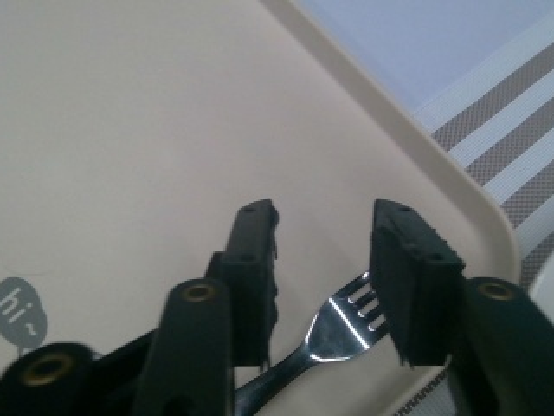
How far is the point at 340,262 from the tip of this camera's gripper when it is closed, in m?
0.052

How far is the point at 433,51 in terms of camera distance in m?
0.200

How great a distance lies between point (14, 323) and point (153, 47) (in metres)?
0.147

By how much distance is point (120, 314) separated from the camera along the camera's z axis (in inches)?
6.08

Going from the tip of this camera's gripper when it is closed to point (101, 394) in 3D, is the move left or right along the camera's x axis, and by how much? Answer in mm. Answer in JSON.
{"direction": "left", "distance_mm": 42}

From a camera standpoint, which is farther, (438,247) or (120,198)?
(120,198)

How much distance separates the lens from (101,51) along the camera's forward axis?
0.203 metres

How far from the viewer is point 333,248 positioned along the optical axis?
162mm

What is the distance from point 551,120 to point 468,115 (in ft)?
0.137

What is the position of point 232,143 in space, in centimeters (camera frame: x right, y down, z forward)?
(-2.1, -3.1, 18.1)

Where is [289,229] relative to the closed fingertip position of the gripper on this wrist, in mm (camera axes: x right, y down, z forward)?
(-7, 1, 53)

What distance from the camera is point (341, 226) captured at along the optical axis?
0.542ft

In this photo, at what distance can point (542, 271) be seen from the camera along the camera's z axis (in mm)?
121

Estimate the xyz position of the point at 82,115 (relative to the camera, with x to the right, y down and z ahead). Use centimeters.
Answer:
(-9.6, -4.6, 18.9)

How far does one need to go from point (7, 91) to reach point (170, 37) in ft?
0.285

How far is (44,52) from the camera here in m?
0.204

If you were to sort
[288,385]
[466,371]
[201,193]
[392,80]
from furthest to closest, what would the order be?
1. [392,80]
2. [201,193]
3. [288,385]
4. [466,371]

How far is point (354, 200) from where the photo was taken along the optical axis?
0.555ft

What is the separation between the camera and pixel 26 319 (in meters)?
0.155

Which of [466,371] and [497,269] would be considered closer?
[466,371]

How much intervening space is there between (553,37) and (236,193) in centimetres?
19.4

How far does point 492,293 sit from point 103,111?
186mm

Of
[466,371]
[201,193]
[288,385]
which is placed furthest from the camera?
[201,193]

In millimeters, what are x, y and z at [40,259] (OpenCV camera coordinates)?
(-101, 22, 163)

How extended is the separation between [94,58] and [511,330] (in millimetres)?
220

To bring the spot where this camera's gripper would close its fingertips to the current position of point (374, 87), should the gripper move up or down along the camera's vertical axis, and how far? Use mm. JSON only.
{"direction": "up", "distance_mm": 66}

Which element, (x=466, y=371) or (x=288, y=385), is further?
(x=288, y=385)
